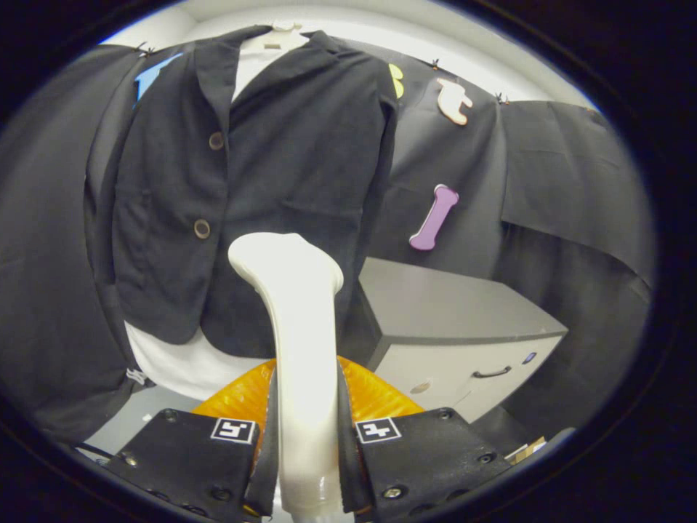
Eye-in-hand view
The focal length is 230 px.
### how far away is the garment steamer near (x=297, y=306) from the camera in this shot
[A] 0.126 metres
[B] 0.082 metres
[A] 0.126 metres

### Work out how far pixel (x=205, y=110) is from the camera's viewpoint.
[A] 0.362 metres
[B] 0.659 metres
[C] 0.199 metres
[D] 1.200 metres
[C] 0.199 metres

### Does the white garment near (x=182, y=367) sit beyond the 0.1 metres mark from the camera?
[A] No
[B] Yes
[B] Yes

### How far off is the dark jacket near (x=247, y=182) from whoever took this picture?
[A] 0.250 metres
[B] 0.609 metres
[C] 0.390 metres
[A] 0.250 metres

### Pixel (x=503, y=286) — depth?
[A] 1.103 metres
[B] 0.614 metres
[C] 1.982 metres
[B] 0.614 metres

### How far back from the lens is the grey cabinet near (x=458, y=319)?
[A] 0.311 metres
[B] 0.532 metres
[A] 0.311 metres

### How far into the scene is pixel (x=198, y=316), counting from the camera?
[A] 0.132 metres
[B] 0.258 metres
[B] 0.258 metres

